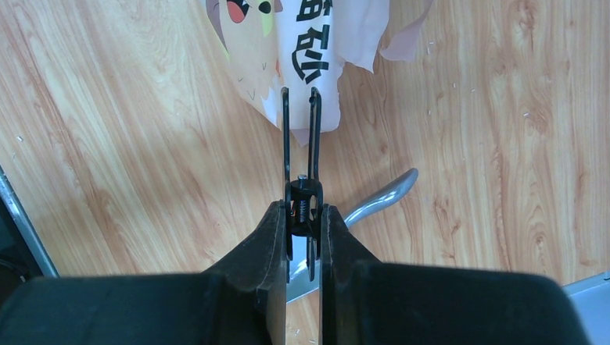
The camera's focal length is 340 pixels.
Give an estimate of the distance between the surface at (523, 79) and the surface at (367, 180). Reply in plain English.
21.1 centimetres or so.
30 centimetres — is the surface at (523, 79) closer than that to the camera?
No.
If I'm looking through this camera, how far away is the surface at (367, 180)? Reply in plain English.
About 37.8 centimetres from the camera.
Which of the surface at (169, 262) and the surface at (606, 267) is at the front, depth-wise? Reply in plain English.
It looks like the surface at (169, 262) is nearer.
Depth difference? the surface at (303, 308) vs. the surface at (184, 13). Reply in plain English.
About 9.6 centimetres.
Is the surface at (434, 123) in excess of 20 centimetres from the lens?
Yes.
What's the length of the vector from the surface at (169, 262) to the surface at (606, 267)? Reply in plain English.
It comes to 58.0 centimetres.
